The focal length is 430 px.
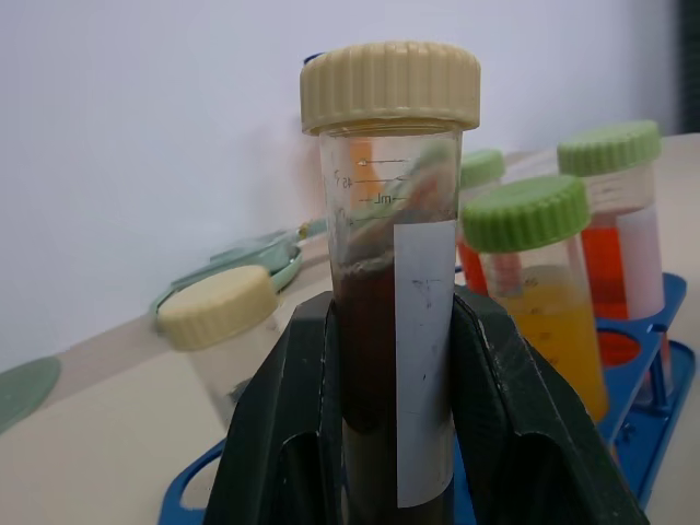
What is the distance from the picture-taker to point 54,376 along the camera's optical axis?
1.536ft

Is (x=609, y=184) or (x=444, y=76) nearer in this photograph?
(x=444, y=76)

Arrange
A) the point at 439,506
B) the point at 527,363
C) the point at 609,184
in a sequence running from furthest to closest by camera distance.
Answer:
the point at 609,184
the point at 439,506
the point at 527,363

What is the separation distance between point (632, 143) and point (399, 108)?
0.414ft

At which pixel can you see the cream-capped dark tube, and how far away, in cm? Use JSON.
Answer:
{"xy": [383, 306], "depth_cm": 7.4}

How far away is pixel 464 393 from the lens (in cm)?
7.2

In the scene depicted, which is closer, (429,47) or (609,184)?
(429,47)

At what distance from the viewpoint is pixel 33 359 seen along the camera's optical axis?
1.765 feet

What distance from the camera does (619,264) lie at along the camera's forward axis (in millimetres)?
166

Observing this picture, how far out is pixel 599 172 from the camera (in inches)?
6.19

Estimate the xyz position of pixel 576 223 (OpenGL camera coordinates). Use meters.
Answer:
(0.060, 0.011, -0.114)

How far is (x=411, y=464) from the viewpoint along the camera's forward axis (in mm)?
81

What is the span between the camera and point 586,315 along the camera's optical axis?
12.6 centimetres

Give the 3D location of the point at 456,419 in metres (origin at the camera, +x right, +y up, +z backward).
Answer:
(0.019, -0.027, -0.077)

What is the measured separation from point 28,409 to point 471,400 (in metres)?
0.476

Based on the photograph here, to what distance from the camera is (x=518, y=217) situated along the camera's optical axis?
0.368 ft
